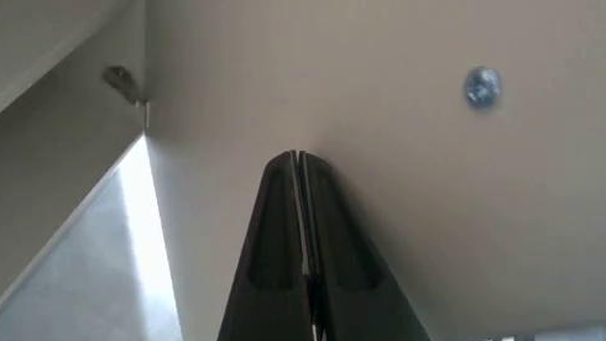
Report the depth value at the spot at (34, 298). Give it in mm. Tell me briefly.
Seen from the camera, the spot at (34, 298) lies at a depth of 548 millimeters.
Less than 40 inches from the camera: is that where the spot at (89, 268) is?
Yep.
